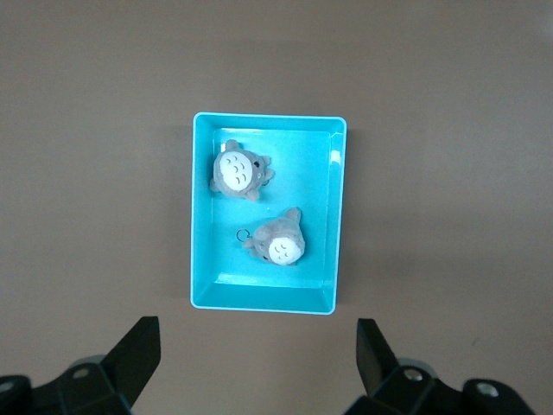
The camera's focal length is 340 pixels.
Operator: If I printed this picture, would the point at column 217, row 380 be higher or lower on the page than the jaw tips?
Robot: Lower.
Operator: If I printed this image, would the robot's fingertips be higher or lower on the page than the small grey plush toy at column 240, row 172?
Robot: Lower.
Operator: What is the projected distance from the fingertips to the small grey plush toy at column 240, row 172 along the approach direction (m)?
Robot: 0.414 m forward.
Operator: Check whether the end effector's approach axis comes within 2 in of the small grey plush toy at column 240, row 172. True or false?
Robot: False
